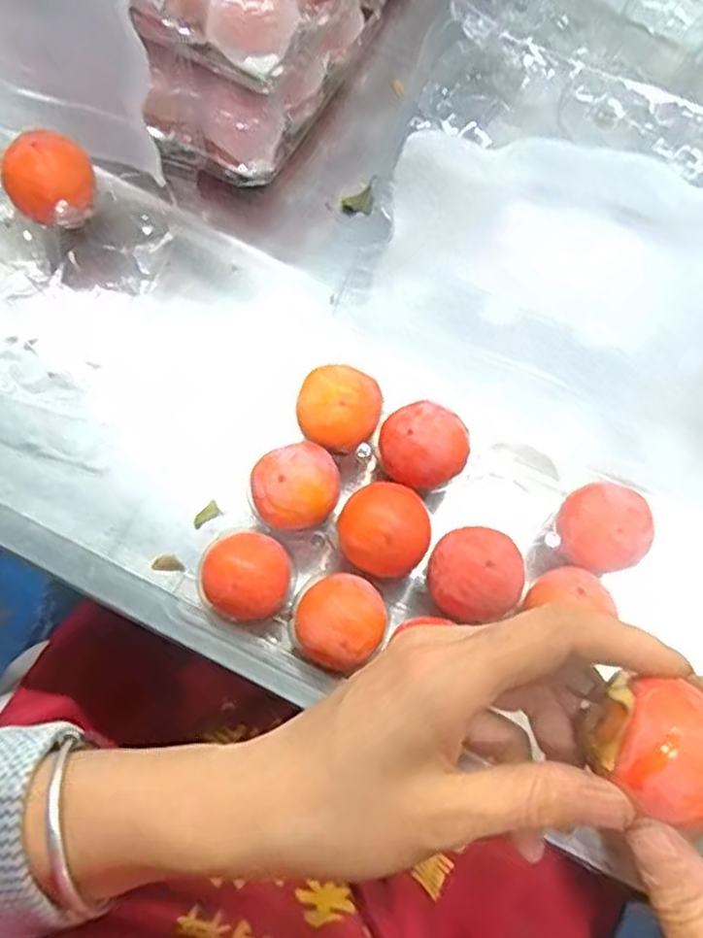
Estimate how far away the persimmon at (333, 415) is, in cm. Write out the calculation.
Opposite edges: (338, 364), (338, 454)
Actual size ≈ 4.3 cm
Apparent size = 454 - 364 = 90 px
Focal length ≈ 740 px
Depth = focal length × actual size / apparent size = 740 × 4.3 / 90 = 35.4 cm
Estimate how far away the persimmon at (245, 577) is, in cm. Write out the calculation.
Opposite edges: (245, 531), (245, 623)
Actual size ≈ 4.1 cm
Apparent size = 623 - 531 = 92 px
Depth = focal length × actual size / apparent size = 740 × 4.1 / 92 = 33.0 cm
